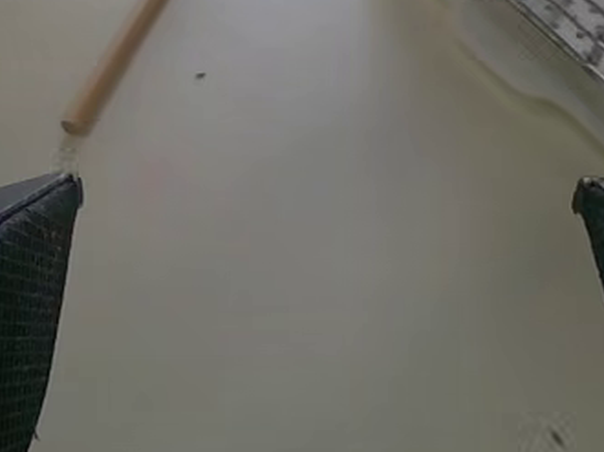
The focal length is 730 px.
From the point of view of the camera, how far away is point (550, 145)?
0.853 feet

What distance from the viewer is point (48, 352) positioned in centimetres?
8.7

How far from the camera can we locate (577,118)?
10.45 inches

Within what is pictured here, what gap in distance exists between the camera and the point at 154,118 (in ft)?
0.858

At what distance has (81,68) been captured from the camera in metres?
0.273

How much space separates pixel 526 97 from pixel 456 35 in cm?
4.0

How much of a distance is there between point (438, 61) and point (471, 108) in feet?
0.085

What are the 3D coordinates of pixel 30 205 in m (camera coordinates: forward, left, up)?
(0.082, 0.032, 0.002)

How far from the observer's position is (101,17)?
0.948 feet

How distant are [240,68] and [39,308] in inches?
8.16

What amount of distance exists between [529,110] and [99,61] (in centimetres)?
16.3

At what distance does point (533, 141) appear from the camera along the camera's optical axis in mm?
260

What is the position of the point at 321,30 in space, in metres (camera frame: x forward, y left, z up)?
(0.290, -0.008, 0.080)

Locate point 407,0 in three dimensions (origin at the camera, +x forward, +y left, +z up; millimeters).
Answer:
(300, -44, 94)

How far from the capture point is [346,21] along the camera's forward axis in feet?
0.960

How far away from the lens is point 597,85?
25.8 cm
